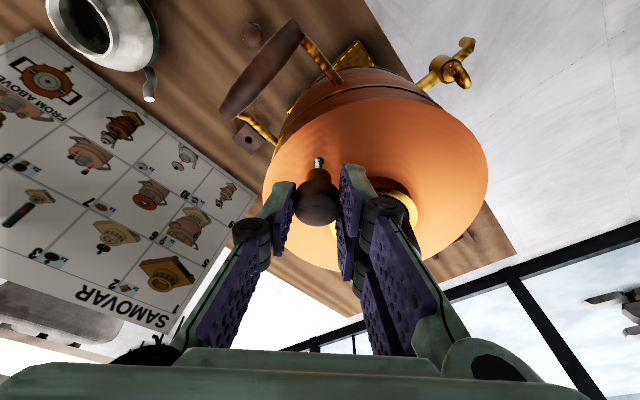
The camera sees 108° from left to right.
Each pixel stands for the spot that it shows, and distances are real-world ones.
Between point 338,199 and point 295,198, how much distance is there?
24 millimetres

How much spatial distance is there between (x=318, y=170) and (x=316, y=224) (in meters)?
0.036

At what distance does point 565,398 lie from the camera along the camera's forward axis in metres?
0.033

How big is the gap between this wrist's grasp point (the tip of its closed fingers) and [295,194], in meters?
0.017

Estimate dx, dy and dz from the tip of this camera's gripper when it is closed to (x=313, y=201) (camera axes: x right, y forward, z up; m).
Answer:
(-0.001, -0.001, 0.005)

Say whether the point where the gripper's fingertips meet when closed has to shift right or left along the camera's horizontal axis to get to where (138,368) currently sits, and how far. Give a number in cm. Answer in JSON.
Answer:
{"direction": "left", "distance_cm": 2.4}

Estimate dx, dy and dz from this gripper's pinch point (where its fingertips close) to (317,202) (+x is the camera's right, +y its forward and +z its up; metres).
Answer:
(0.001, -0.001, 0.005)

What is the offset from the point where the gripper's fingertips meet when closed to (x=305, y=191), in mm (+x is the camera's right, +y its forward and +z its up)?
(-6, -1, 11)

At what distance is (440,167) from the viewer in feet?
0.586

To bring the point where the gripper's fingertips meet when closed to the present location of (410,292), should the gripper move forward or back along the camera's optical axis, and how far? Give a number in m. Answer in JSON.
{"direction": "back", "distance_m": 0.074}

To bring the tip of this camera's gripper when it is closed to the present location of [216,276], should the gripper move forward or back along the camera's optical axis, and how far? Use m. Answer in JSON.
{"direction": "back", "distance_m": 0.054}

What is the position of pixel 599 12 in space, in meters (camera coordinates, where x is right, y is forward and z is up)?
(1.063, 0.897, 0.713)

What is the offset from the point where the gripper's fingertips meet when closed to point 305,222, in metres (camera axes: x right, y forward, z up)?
(-0.007, 0.010, -0.007)

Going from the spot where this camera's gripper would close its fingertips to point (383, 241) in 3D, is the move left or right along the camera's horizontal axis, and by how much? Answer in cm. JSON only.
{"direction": "right", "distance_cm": 2.2}

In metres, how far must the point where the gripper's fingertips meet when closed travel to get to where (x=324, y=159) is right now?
0.059

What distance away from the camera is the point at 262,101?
41.5 cm

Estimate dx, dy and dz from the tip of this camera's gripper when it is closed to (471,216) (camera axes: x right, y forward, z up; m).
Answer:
(0.136, 0.078, -0.009)

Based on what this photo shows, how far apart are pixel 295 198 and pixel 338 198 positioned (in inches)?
0.96

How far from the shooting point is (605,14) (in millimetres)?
901

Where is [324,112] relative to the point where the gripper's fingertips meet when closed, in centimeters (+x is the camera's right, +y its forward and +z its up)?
(0.5, 2.7, 6.4)
